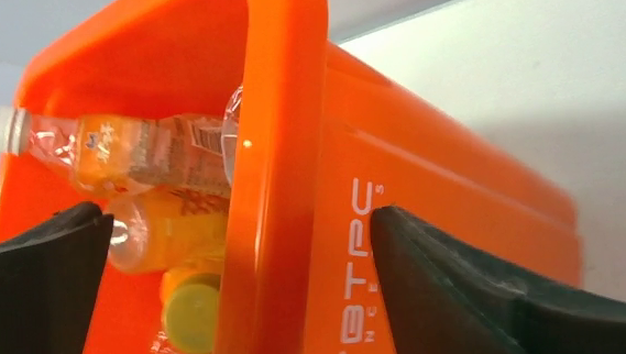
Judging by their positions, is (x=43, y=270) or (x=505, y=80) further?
(x=505, y=80)

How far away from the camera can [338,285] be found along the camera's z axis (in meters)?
0.17

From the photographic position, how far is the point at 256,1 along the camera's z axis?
0.458ft

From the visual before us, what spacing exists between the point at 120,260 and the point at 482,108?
1.204 ft

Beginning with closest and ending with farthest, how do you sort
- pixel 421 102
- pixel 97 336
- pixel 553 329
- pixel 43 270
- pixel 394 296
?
pixel 553 329, pixel 43 270, pixel 394 296, pixel 421 102, pixel 97 336

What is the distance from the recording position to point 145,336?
37.8 centimetres

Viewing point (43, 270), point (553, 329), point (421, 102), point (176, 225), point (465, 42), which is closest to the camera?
point (553, 329)

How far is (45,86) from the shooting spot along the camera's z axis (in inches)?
11.49

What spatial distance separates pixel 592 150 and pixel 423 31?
0.22 meters

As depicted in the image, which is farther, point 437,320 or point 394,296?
point 394,296

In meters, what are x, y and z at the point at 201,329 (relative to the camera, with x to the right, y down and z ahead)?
(-0.056, 0.077, 0.239)

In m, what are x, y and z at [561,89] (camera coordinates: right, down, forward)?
(0.217, -0.078, 0.447)

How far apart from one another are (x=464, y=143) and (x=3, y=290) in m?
0.22

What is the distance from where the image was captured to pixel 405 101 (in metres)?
0.21

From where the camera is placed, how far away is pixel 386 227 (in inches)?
5.42

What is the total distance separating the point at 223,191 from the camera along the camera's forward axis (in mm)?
302

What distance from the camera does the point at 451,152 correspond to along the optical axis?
0.793 ft

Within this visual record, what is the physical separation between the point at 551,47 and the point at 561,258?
0.659 feet

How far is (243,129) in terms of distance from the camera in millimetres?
133

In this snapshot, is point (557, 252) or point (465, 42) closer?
point (557, 252)

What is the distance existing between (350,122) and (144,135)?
0.14 metres

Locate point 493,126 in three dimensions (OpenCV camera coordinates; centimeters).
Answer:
(17.1, -4.9, 48.4)

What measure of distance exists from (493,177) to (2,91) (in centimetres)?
76.4
